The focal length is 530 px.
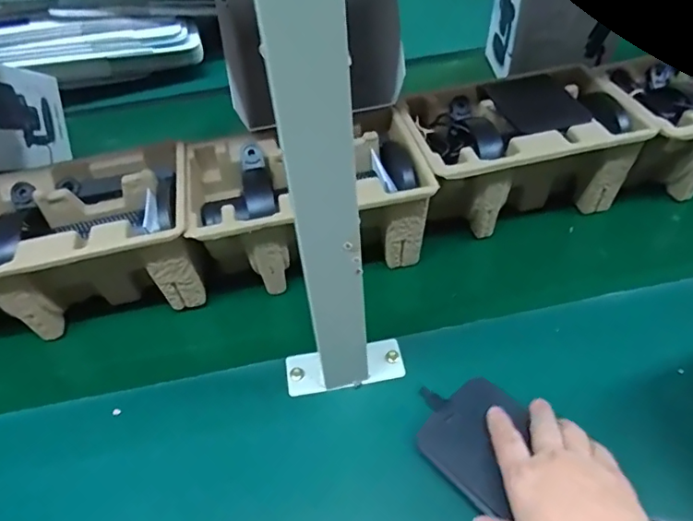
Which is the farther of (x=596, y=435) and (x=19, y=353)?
(x=19, y=353)

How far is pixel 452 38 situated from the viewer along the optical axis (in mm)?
1004

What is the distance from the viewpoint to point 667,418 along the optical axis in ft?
1.39

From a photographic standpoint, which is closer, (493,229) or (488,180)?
(488,180)

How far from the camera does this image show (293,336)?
1.747ft

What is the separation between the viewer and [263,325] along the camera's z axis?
1.741ft

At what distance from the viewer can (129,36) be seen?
2.654ft

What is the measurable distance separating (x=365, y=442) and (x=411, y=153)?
268 millimetres

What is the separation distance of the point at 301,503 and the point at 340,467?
38 mm

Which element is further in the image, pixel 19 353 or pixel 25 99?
pixel 25 99

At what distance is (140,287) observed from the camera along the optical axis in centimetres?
53.0

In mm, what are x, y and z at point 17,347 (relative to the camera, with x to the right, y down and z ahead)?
(-319, 84, 515)

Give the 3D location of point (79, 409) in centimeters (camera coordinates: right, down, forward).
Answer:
(-22.4, 12.6, 44.6)

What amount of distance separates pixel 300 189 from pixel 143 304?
0.31 meters

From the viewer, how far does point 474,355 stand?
1.551 feet

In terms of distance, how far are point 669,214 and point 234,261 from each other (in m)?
0.47

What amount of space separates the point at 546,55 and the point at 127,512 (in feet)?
2.37

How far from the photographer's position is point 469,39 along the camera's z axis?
3.303 feet

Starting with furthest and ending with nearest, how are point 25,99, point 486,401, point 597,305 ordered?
point 25,99 → point 597,305 → point 486,401

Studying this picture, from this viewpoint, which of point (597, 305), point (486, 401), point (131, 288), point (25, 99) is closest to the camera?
point (486, 401)

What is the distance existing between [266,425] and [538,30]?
1.976ft

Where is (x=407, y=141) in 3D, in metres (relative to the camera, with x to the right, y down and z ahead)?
(0.060, -0.118, 0.526)

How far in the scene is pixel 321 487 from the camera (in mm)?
395
